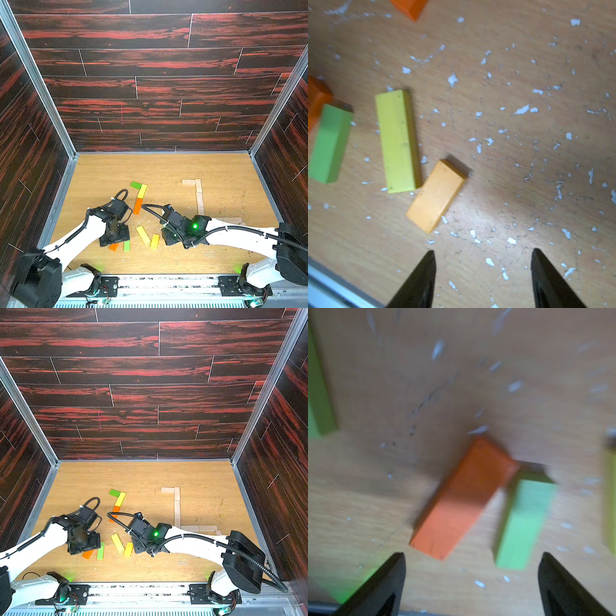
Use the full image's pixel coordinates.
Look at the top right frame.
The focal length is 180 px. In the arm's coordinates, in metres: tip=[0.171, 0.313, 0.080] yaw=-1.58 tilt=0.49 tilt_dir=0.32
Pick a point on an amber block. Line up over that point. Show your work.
Amber block: pixel (436, 195)
Going straight down, the gripper lands at: (492, 215)
Error right in the picture: about -0.049 m
Error up in the picture: about 0.019 m
Picture right, in the arm's axes = (cos(yaw), sin(yaw)) = (cos(-1.58), sin(-1.58)) = (-0.009, -1.000)
Picture up, in the arm's axes = (-sin(yaw), cos(yaw)) = (1.000, -0.009)
Move = error right * picture right + error up * picture up = -0.049 * (-0.009, -1.000) + 0.019 * (1.000, -0.009) = (0.019, 0.049) m
Goal = tip + move = (0.171, 0.313) + (0.019, 0.049) = (0.190, 0.362) m
Length of the move = sqrt(0.019^2 + 0.049^2) = 0.053 m
Lined up before moving (within 0.02 m)? 0.053 >= 0.02, so no
